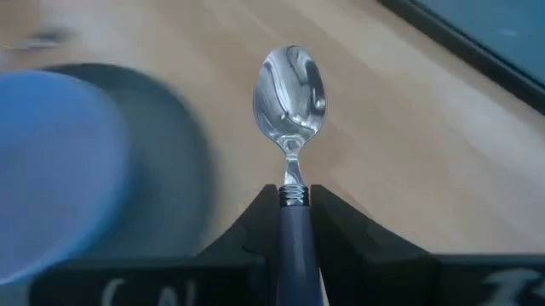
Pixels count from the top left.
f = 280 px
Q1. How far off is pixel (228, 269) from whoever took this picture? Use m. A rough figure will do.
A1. 0.03m

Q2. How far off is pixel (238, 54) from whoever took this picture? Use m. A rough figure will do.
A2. 0.32m

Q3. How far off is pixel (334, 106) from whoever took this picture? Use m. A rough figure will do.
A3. 0.30m

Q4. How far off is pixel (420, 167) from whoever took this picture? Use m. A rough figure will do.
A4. 0.28m

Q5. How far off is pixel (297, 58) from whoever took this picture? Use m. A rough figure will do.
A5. 0.12m

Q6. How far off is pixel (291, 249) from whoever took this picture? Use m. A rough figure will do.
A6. 0.09m

